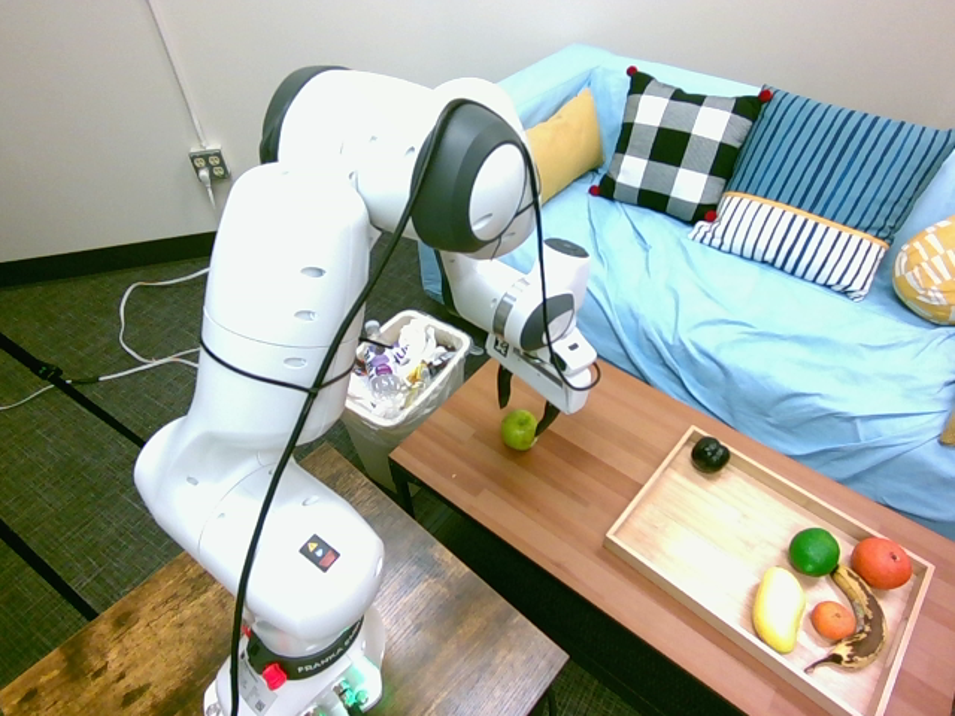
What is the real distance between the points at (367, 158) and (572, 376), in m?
0.562
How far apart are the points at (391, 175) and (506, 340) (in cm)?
43.2
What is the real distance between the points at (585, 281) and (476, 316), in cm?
16.7
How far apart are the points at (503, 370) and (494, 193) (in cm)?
66.2
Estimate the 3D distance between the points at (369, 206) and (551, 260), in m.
0.437
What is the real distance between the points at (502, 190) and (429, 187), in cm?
4.9
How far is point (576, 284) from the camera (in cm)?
83.0
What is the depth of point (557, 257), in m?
0.812
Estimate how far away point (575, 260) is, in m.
0.813
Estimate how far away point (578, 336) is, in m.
0.922
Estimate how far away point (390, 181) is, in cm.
40.3
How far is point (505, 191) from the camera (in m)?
0.392
